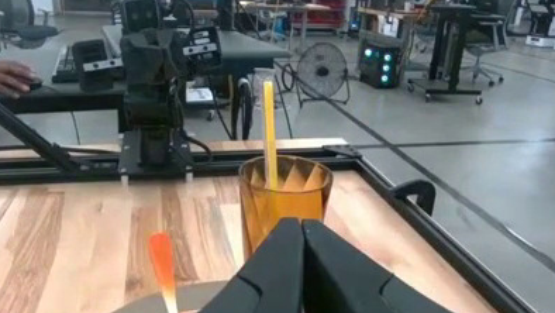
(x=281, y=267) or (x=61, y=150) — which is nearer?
(x=281, y=267)

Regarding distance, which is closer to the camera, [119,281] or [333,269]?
[333,269]

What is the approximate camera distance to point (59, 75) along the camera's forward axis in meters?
1.08

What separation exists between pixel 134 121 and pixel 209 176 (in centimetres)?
15.3

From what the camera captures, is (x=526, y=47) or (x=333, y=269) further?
(x=526, y=47)

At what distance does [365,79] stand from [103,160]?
4.18 metres

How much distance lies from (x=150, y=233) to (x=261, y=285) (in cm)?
56.7

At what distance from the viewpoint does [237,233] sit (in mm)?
627

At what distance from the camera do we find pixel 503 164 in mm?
3134

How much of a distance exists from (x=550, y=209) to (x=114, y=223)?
2672 millimetres

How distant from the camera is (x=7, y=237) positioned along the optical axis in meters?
0.57

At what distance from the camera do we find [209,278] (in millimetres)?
535

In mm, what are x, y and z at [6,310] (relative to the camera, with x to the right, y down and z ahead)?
(-279, 159, 456)

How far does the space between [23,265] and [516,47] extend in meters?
6.46

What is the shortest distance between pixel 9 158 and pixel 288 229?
802 millimetres

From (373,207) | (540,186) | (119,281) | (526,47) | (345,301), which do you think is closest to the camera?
(345,301)

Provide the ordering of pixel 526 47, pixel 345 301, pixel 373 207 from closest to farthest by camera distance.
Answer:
1. pixel 345 301
2. pixel 373 207
3. pixel 526 47

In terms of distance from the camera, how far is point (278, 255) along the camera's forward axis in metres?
0.08

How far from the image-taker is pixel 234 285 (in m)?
0.07

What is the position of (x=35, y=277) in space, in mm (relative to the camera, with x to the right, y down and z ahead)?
(-275, 137, 507)

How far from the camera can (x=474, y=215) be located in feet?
8.17

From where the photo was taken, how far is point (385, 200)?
746 mm

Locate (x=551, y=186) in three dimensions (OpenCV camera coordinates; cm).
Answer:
(169.5, 18.8, 289.8)
